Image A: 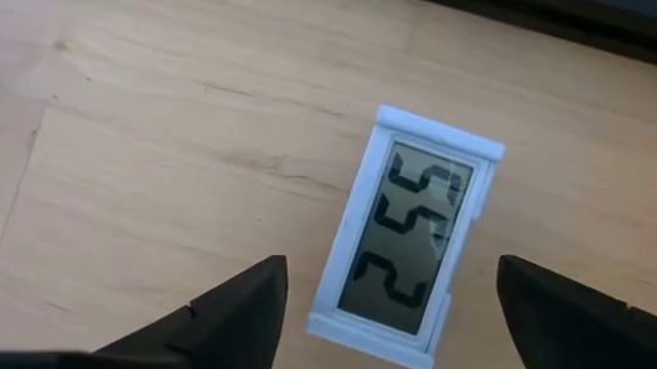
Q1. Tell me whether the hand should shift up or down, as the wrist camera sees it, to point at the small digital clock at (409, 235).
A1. up

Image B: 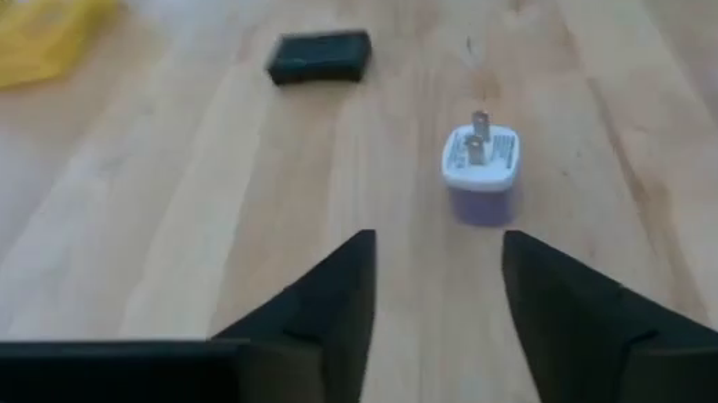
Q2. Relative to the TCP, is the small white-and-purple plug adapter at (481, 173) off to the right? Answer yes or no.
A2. yes

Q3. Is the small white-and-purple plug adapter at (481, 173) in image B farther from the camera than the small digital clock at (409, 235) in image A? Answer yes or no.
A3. yes

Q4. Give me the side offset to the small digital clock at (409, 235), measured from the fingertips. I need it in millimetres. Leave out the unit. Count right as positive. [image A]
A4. 4

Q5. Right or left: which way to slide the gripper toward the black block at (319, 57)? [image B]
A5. left

